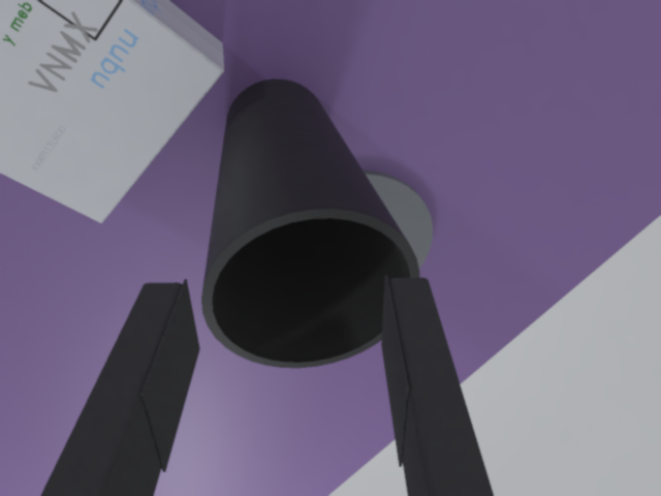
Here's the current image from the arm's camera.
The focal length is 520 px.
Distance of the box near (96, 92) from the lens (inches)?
7.3 inches
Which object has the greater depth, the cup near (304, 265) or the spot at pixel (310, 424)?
The spot at pixel (310, 424)
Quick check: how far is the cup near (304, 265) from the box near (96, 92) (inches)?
3.9 inches
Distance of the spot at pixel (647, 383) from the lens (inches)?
77.0 inches
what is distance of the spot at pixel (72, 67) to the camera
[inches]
7.1 inches
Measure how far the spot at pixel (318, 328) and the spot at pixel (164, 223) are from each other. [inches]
4.7 inches
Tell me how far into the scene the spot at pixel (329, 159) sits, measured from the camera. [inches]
6.5 inches
